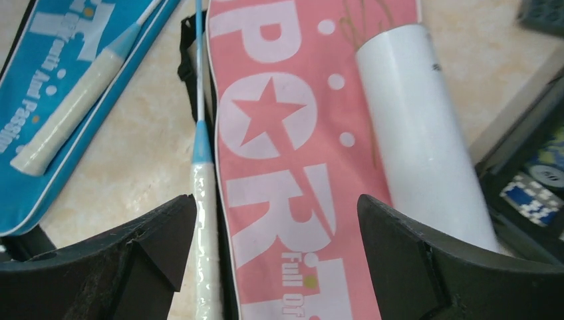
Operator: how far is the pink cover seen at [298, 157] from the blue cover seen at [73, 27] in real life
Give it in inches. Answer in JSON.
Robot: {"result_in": 13.4}
